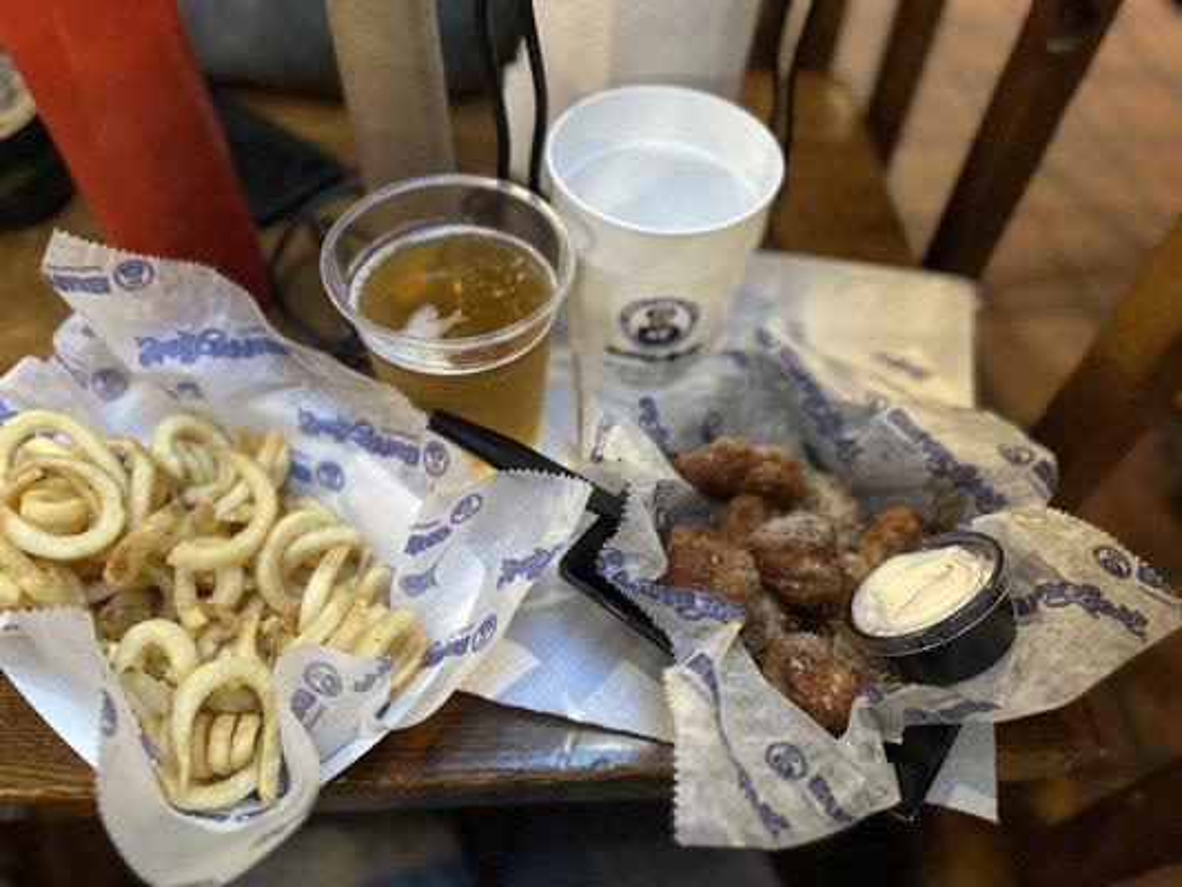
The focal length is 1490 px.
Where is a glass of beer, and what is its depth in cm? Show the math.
Position in the image: (455, 293)
Edges: (382, 189), (539, 422)
Apparent size = √((539 - 382)² + (422 - 189)²) = 281 px
True size ≈ 10.5 cm
Distance from the camera = focal length × true size / apparent size = 1490 × 10.5 / 281 = 55.7 cm
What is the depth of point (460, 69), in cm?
67.4
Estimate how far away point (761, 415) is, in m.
0.58
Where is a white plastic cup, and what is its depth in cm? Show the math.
Position in the image: (657, 222)
Edges: (635, 386), (677, 87)
Apparent size = √((677 - 635)² + (386 - 87)²) = 302 px
True size ≈ 12.0 cm
Distance from the camera = focal length × true size / apparent size = 1490 × 12.0 / 302 = 59.2 cm
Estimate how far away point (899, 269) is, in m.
0.67
